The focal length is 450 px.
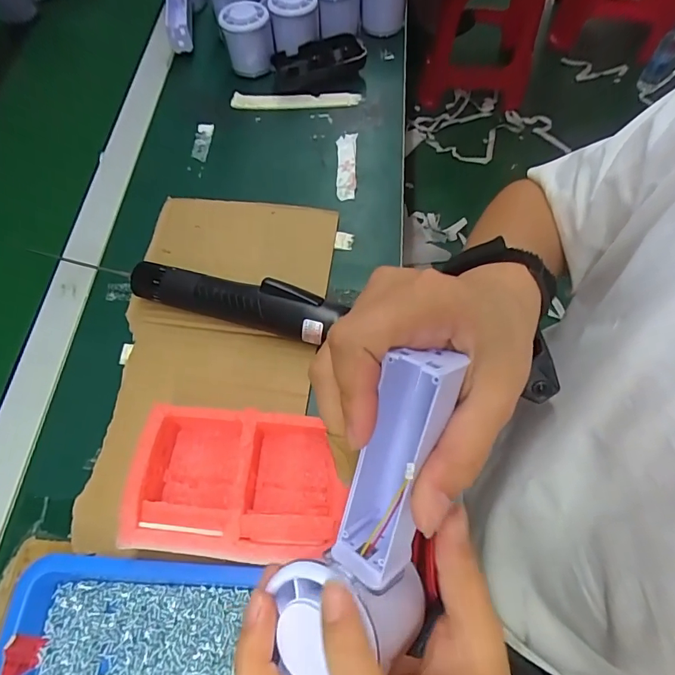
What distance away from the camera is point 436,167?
1423 mm

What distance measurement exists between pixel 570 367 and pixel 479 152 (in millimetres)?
1376

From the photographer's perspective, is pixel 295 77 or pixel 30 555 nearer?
pixel 30 555

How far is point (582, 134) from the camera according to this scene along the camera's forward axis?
159.9cm

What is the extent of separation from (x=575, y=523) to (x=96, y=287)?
44.6 centimetres

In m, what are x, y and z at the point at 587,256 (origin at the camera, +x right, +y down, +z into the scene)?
(0.182, -0.059, 0.325)

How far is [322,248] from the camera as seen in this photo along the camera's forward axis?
431 mm

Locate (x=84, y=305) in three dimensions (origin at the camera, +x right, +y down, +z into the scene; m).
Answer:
(-0.241, -0.030, 0.425)

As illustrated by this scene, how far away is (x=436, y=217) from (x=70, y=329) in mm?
1144

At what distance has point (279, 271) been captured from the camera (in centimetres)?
42.7

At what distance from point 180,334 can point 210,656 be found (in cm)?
24.2

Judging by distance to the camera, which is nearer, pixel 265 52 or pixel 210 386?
pixel 210 386

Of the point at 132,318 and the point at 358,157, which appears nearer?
the point at 132,318

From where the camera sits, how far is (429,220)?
4.442 ft

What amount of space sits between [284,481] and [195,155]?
1.194ft

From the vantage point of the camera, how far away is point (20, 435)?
15.18 inches

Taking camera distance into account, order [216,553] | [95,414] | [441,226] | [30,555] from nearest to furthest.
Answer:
[216,553] < [30,555] < [95,414] < [441,226]

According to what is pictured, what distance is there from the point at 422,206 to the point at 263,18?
93.4 centimetres

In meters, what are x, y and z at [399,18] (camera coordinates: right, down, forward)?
(0.078, -0.403, 0.563)

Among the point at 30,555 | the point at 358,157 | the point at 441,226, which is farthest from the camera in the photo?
the point at 441,226

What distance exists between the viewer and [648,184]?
0.262 meters

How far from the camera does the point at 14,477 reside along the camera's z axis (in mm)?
378

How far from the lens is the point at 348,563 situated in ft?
0.627
